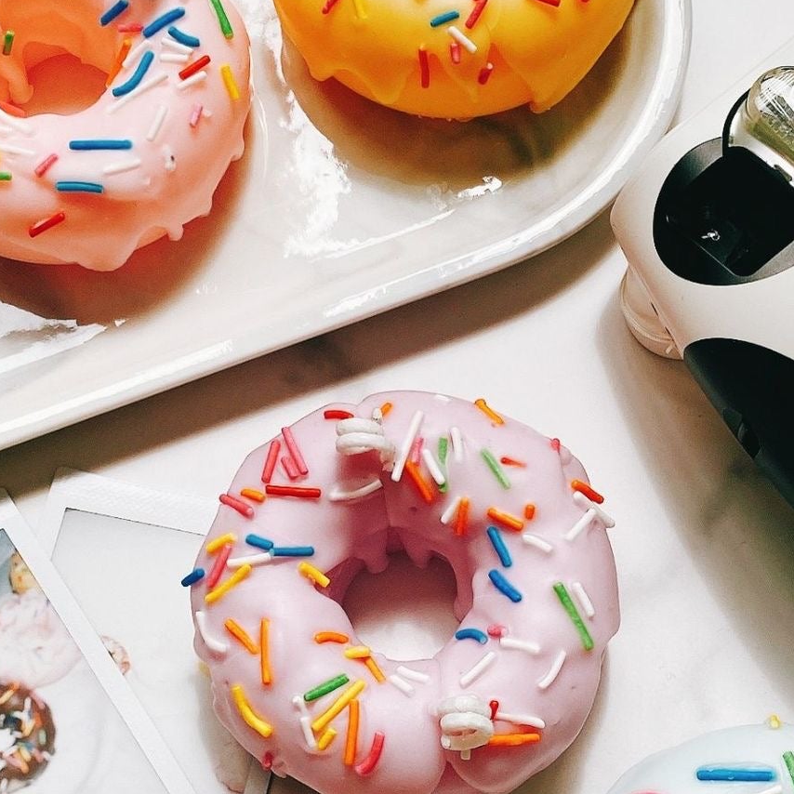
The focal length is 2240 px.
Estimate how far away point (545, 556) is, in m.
0.403
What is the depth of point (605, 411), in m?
0.442
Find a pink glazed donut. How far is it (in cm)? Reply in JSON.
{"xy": [421, 516], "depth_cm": 40.9}
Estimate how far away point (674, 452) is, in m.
0.440
